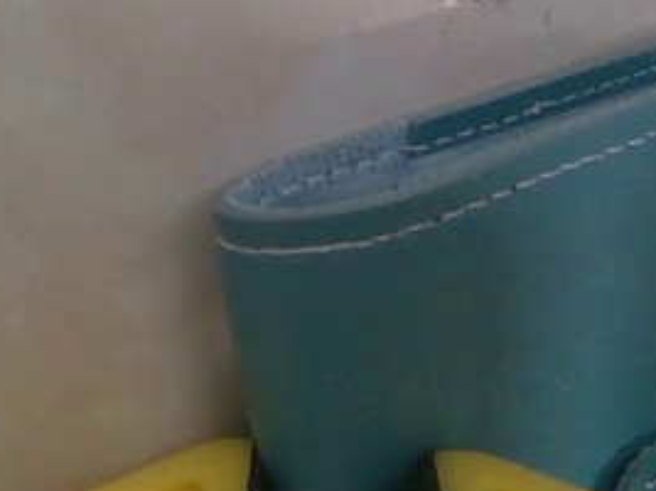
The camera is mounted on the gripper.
In this image, the depth of point (165, 180) is roughly 83 mm.
The distance between the lens and point (369, 192) is 89 mm.
Measured from the camera, point (512, 89) is 102 mm away.
Measured in 3D, the distance from point (55, 423) to point (576, 200) is 51 mm.
The z-distance from the camera to point (55, 423) is 84 mm.
The camera is separated from point (97, 177) by 80 mm.
From point (246, 38) to point (512, 89) it is 32 mm.
